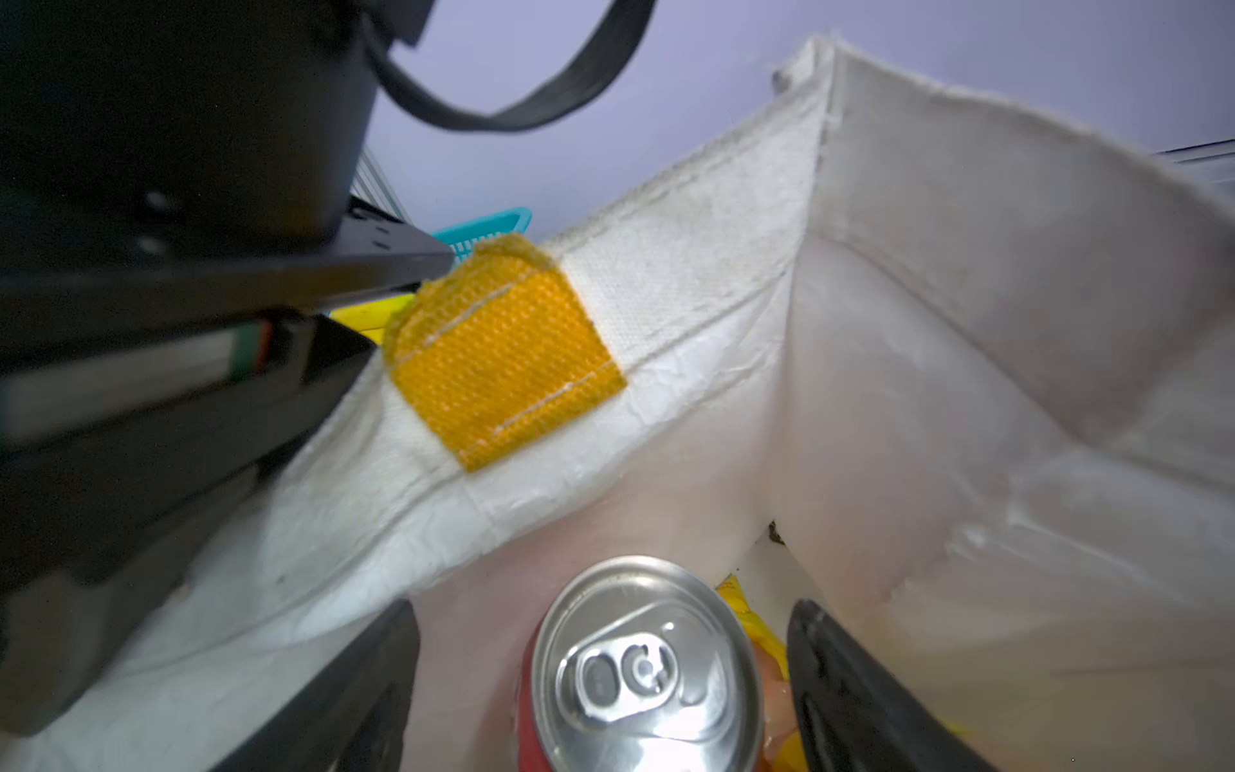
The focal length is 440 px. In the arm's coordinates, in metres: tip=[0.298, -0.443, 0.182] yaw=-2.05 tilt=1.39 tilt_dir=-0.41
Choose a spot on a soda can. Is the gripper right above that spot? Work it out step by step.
Soda can: pixel (640, 693)
Where the gripper would land: (628, 666)
Gap right in the image ≈ 0.003 m
Gap up in the image ≈ -0.005 m
Image right, in the arm's axes = (cos(yaw), sin(yaw)) = (cos(-2.05), sin(-2.05)) = (-0.461, -0.887)
Image up, in the arm's axes = (-sin(yaw), cos(yaw)) = (0.887, -0.461)
Move = gap right × image right + gap up × image up = 0.003 × (-0.461, -0.887) + (-0.005) × (0.887, -0.461) = (-0.006, 0.000) m
Target = tip + move = (0.298, -0.443) + (-0.006, 0.000) = (0.292, -0.443) m
Length of the move = √((-0.006)² + 0.000²) = 0.006 m
Lined up (within 0.02 m)? 0.006 < 0.02, so yes
